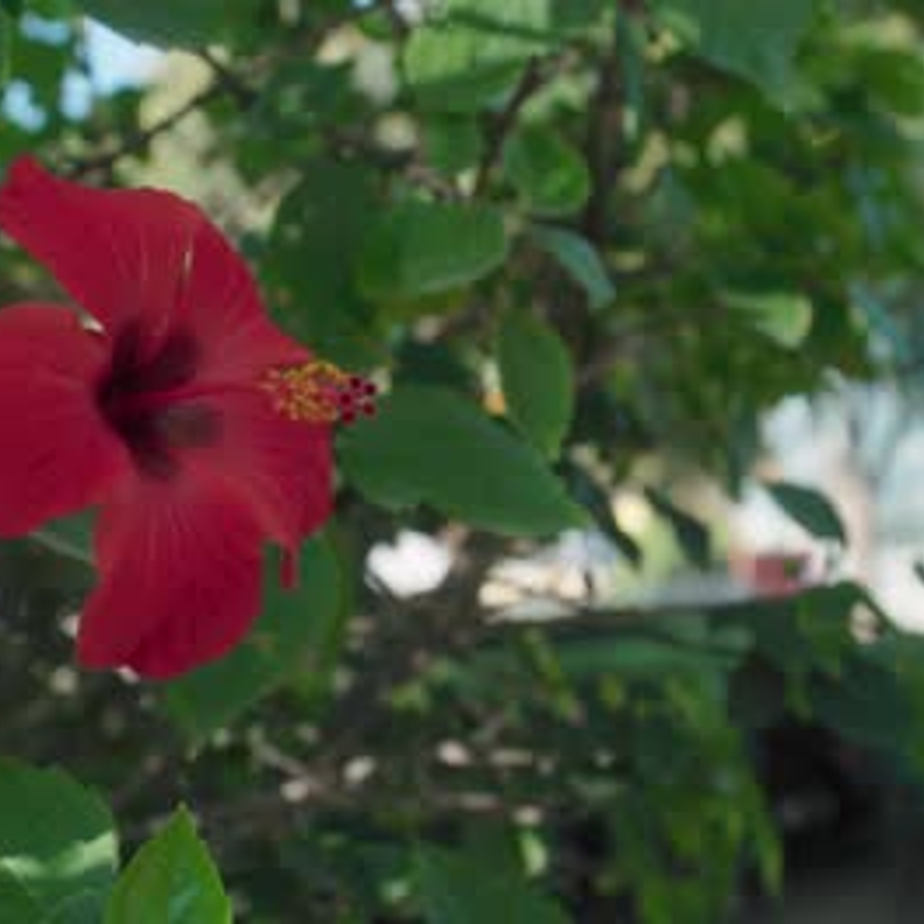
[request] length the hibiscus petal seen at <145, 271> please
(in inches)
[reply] 2.9 inches.
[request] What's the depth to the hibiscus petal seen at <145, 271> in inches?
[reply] 25.5 inches.
